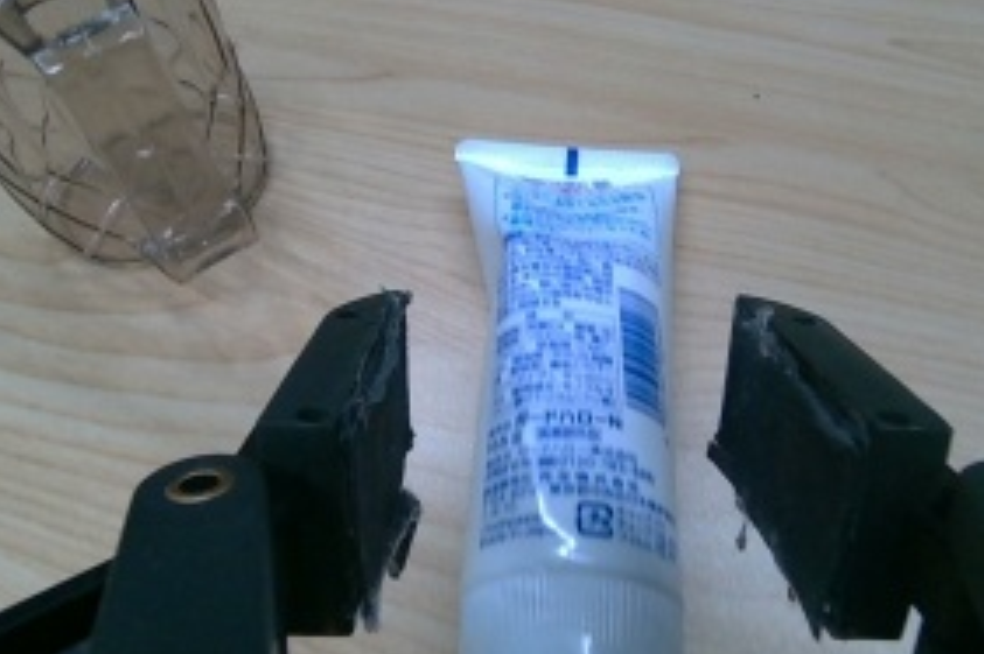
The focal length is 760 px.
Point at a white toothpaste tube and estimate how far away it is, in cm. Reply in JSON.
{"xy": [572, 589], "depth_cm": 11.8}
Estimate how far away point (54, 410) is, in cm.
19.4
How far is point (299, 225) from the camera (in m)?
0.223
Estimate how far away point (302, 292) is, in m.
0.208
